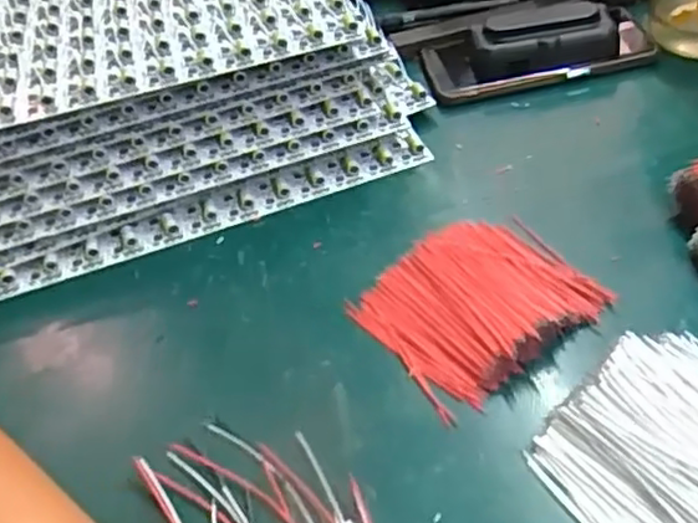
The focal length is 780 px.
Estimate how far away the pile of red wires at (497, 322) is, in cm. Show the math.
Opposite edges: (438, 416), (591, 277)
Physical size ≈ 10.3 cm
Size in the image = sqrt((591 - 438)^2 + (416 - 277)^2) = 207 px
Depth = focal length * physical size / size in the image = 780 * 10.3 / 207 = 38.8 cm
